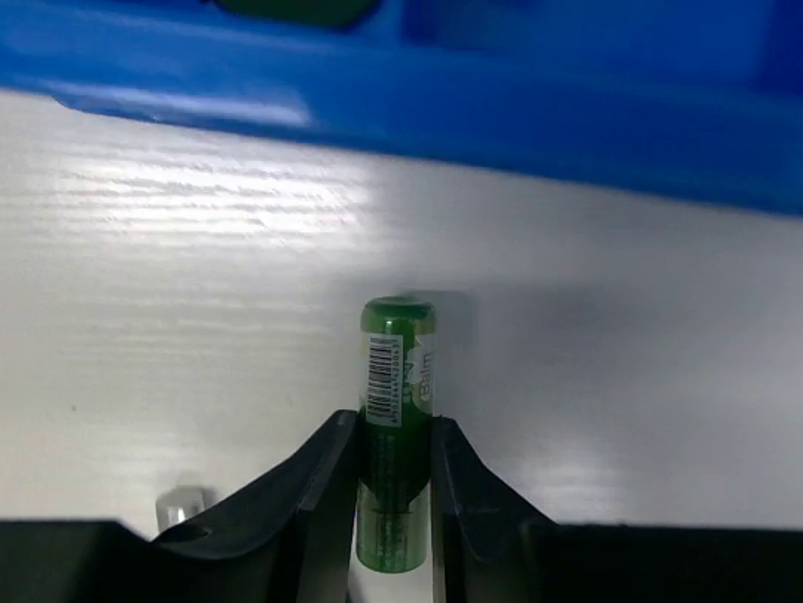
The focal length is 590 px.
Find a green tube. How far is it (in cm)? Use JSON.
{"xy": [397, 372], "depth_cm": 13.4}
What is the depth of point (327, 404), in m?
0.163
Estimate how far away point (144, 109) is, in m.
0.138
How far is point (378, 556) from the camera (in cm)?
14.2
